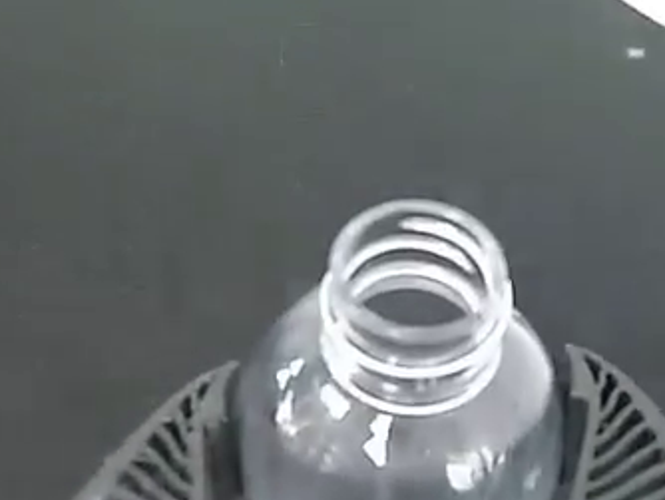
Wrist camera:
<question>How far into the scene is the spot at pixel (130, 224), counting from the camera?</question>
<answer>284 mm</answer>
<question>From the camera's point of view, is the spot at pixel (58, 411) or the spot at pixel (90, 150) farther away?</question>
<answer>The spot at pixel (90, 150)</answer>
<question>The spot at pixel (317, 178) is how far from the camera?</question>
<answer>300 mm</answer>
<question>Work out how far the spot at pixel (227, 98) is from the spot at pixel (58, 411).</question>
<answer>133 mm</answer>
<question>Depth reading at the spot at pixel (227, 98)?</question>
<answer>326 mm</answer>
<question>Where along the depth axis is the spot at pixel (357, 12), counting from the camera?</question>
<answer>364 mm</answer>
